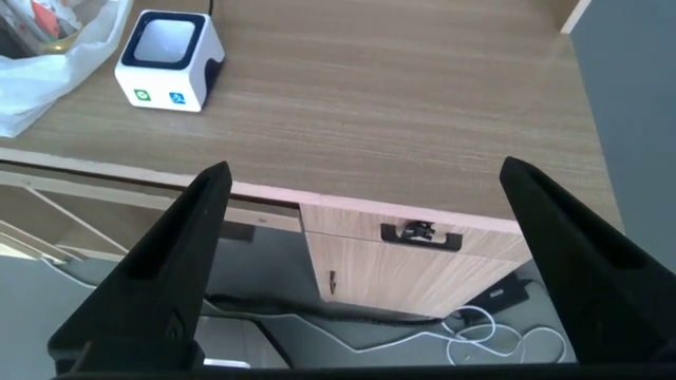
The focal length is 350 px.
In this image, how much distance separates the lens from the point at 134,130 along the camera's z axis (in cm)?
42.2

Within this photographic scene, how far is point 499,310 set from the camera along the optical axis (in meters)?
1.031

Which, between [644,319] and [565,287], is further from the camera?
[565,287]

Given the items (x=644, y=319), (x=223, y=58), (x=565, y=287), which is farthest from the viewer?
(x=223, y=58)

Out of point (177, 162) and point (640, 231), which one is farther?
point (640, 231)

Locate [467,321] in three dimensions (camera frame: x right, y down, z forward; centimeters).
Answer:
(39.3, 40.2, 103.4)

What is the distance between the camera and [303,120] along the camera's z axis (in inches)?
16.90

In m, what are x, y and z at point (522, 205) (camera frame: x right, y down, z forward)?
(0.058, 0.006, 0.108)

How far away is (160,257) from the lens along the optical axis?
83 mm

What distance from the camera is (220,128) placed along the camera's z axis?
0.423 metres

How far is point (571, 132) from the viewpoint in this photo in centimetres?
43.0

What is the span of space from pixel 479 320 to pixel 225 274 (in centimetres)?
77.2

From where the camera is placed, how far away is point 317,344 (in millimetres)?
1004

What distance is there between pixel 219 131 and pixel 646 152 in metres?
1.609

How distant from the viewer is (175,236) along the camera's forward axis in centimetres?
8.8

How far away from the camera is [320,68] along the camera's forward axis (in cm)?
47.7

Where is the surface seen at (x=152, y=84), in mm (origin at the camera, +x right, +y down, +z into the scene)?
(-220, -123, 416)

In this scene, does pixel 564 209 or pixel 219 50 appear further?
pixel 219 50

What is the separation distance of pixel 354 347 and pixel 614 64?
1.691 m

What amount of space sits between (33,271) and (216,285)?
1.849ft

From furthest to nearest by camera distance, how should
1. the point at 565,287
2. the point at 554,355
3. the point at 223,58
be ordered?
1. the point at 554,355
2. the point at 223,58
3. the point at 565,287

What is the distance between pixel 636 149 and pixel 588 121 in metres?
1.221

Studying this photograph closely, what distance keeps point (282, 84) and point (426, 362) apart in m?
0.901
